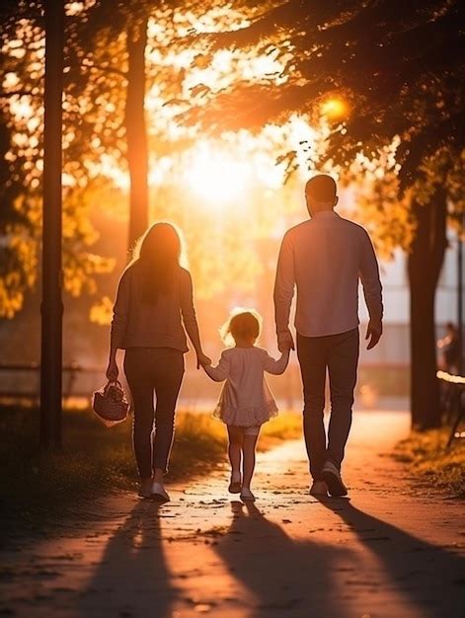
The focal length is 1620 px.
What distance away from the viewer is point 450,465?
1549 centimetres

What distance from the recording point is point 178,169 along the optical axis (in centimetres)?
3092

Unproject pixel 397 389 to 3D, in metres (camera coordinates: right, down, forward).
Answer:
(7.46, 3.64, 73.44)

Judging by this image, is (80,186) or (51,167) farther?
(80,186)

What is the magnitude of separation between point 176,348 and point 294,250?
1105 mm

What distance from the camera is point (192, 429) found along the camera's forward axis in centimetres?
2034

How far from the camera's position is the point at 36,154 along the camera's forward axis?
26.4 meters

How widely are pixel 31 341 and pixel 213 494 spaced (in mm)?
56132

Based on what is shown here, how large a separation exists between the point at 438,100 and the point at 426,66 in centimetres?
98

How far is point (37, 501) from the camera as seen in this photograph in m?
10.2

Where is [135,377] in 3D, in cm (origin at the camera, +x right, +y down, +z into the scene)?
(-66, 47, 1101)

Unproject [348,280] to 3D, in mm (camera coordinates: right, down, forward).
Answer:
(796, -194, 11188)

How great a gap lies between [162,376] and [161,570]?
380 centimetres

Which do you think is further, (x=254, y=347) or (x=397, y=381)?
(x=397, y=381)

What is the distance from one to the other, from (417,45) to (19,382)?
5377 centimetres

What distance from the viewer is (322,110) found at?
1441 cm

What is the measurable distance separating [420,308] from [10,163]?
24.3 ft

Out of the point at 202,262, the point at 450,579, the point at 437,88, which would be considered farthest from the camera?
the point at 202,262

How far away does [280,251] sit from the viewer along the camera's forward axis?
36.8 ft

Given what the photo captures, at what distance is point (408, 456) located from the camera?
63.5ft

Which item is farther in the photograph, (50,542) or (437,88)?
(437,88)

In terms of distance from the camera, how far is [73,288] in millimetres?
30797

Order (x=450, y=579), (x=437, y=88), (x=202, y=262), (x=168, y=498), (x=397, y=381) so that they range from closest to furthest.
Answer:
(x=450, y=579)
(x=168, y=498)
(x=437, y=88)
(x=202, y=262)
(x=397, y=381)
